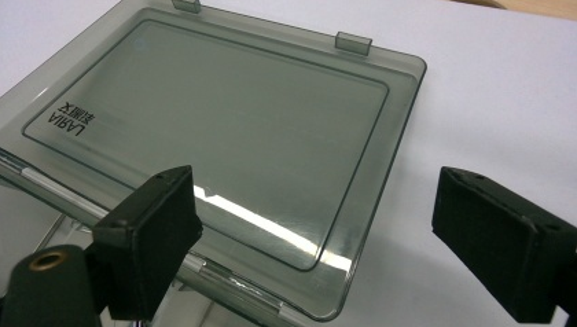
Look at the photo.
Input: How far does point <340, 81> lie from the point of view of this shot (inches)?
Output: 6.7 inches
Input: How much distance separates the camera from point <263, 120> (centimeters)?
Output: 16.7 centimeters
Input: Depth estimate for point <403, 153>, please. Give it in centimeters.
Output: 14.9 centimeters
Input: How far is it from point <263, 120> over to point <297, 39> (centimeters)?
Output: 6.0 centimeters
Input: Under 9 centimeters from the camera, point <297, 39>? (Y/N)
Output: N
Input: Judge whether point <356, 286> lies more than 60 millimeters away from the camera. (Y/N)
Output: Y
